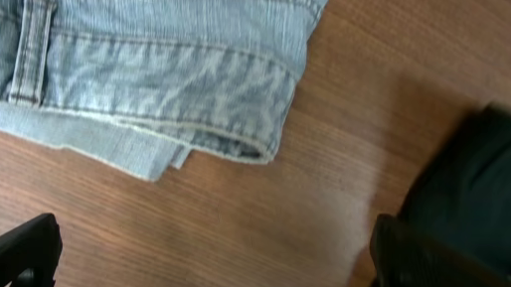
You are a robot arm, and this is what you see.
Pointing the fingers straight at the blue garment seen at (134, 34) calls for a shift of 39mm to the left and 40mm up.
Counting only the direction the gripper points, the blue garment is ahead of the jaw tips by 84mm.
